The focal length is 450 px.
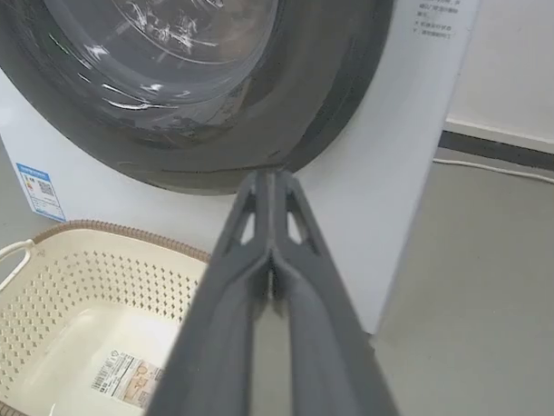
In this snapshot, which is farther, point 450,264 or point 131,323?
point 450,264

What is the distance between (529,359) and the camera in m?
0.659

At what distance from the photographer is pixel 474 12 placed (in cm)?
33.2

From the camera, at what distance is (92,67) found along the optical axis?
51.1 cm

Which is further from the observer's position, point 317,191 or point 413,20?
point 317,191

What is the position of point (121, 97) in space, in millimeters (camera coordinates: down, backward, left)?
(-129, -504, 184)

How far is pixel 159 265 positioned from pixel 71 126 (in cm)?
21.6

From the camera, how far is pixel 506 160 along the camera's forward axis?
3.240ft

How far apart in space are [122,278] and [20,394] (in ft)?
0.620

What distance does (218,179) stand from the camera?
0.485m

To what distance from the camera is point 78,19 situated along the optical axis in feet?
1.656

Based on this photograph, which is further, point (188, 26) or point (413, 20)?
point (188, 26)

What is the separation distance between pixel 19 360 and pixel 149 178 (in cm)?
30.4

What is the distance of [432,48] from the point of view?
14.13 inches

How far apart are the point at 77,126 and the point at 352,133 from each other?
0.335m

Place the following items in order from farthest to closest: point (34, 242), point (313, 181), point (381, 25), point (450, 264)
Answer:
1. point (450, 264)
2. point (34, 242)
3. point (313, 181)
4. point (381, 25)

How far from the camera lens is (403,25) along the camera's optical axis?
356 mm

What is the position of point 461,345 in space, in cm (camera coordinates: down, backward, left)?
(19.7, -67.2, -26.5)

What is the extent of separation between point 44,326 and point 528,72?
954 mm

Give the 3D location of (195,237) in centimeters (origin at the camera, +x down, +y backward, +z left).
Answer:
(4.2, -64.2, 11.8)

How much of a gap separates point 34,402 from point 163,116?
40.6 centimetres

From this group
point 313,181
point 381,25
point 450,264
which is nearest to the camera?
point 381,25

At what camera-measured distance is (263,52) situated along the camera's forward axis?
39.1cm
